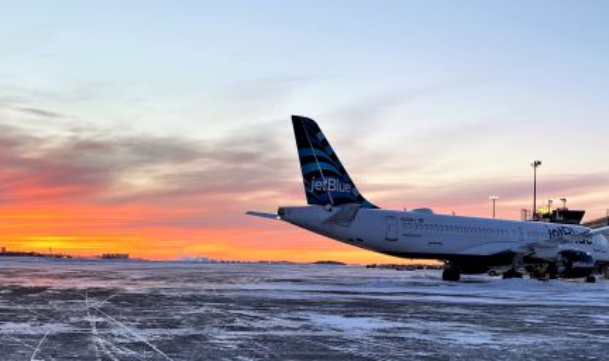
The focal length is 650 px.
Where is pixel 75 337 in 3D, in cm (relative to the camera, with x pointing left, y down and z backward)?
(436, 301, -1254)

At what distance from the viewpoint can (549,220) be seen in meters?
73.9

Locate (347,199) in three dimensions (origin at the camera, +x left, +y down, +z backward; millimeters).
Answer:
(-2453, 1095, -36754)

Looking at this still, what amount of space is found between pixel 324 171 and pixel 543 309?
1741cm

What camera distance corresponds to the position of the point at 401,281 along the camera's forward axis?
44331 mm

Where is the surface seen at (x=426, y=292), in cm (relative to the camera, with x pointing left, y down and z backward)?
(-571, 525, -2993)

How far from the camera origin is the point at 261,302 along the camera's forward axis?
2201 centimetres

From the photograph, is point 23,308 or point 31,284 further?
point 31,284

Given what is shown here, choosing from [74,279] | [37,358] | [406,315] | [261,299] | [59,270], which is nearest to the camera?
[37,358]

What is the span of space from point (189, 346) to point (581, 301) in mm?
19926

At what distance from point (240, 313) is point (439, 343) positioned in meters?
7.04

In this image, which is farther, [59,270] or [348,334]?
[59,270]

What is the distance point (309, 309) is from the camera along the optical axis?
63.9 feet

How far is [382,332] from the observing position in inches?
552

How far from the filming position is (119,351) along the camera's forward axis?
1081 centimetres

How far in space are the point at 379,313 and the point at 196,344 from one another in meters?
7.92

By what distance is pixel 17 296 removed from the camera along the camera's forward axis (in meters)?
23.5

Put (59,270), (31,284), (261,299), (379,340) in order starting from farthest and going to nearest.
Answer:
(59,270) → (31,284) → (261,299) → (379,340)

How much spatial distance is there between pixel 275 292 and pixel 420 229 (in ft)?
43.3

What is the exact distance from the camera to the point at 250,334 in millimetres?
13292

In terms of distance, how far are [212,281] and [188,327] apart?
25412 mm

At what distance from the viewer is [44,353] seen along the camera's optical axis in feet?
34.9
